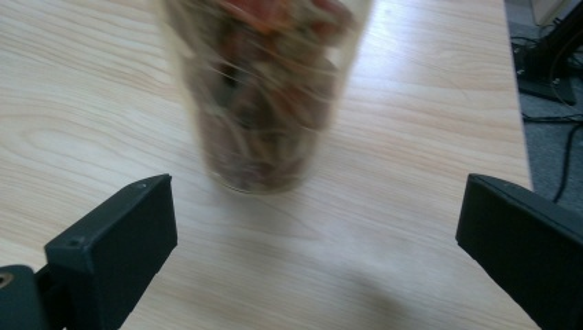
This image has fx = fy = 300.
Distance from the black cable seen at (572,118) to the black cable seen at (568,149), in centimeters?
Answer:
15.8
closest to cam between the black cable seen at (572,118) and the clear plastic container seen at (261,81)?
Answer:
clear plastic container
